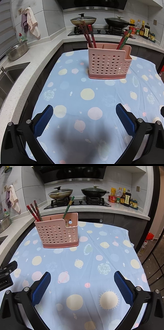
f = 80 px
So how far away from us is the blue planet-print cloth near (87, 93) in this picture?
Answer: That's 0.296 m.
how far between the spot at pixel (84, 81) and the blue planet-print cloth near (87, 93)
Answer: Approximately 0.063 m.
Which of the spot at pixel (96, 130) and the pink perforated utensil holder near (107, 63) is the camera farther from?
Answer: The pink perforated utensil holder near (107, 63), I'd say.
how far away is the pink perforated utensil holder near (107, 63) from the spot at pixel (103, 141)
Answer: roughly 0.270 m
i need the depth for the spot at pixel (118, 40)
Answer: The spot at pixel (118, 40) sits about 0.594 m away.
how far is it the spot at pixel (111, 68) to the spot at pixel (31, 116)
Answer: ~0.410 m
